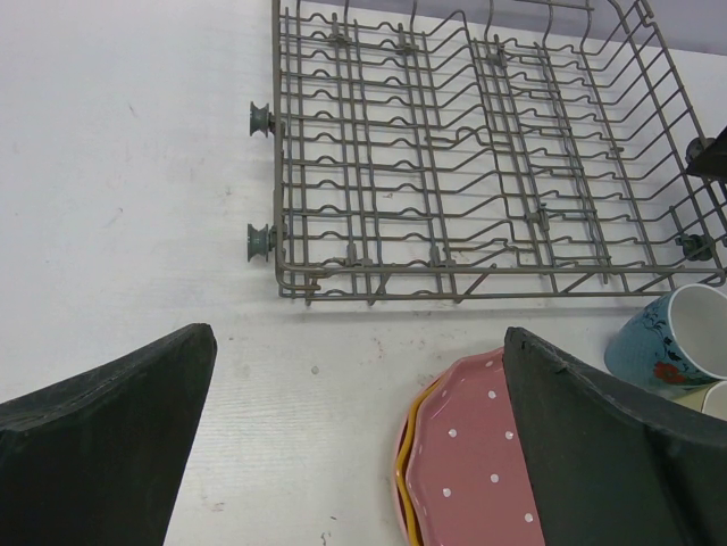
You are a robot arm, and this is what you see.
Operator: For alignment with the blue mug near column 703, row 332, would you move the gripper left or right?
(1) right
(2) left
Robot: 1
Operator: How far ahead of the fingertips is the blue mug near column 703, row 332, measured along the gripper's pointing direction?
(1) 6 inches
(2) 11 inches
Robot: 1
